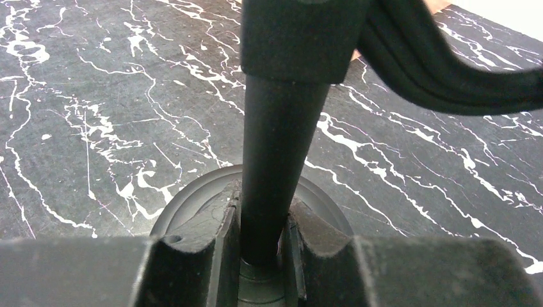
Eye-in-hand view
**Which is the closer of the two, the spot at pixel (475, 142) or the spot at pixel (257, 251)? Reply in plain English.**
Between the spot at pixel (257, 251) and the spot at pixel (475, 142), the nearer to the camera turns out to be the spot at pixel (257, 251).

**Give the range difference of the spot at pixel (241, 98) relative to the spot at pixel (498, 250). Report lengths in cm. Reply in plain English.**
Relative to the spot at pixel (498, 250), the spot at pixel (241, 98) is further back by 20.0 cm.

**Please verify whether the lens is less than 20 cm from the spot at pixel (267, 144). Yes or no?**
yes

